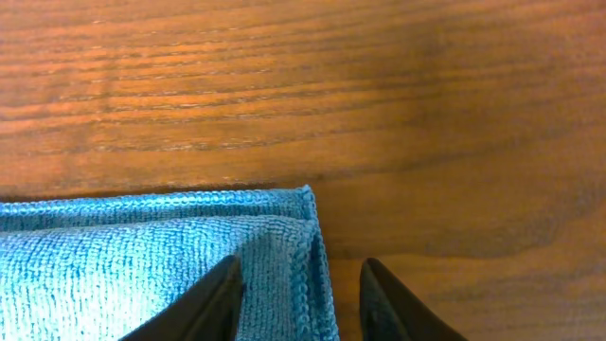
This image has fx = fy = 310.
- Relative move from jaws to the cloth @ (104, 257)?
- Left: 6.2 centimetres, up: 0.5 centimetres, forward: 0.5 centimetres.
